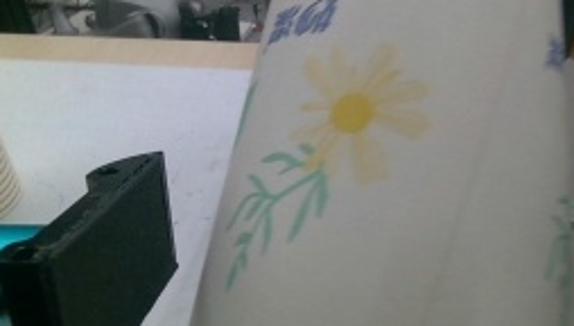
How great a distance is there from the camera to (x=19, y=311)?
0.06m

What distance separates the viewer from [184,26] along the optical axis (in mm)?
1991

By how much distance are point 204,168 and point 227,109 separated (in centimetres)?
8.9

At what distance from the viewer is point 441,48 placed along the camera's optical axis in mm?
82

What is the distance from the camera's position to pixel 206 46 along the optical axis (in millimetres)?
582

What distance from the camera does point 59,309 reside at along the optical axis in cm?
6.4

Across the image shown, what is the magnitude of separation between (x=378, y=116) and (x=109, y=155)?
34.5 cm

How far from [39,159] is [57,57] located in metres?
0.21

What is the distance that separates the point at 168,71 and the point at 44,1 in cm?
215.0

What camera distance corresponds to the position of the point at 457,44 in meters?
0.08

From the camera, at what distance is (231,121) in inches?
16.65

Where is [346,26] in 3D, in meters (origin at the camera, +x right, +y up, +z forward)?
(0.011, 0.024, 0.087)

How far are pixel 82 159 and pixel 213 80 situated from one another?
0.16m

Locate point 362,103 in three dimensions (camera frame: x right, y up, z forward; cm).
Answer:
(1.2, 0.9, 7.4)

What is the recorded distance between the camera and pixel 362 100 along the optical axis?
7.4 centimetres

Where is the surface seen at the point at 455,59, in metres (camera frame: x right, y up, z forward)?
(0.029, 0.018, 0.081)

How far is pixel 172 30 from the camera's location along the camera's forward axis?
1.97m

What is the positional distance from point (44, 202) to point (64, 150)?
0.06 metres
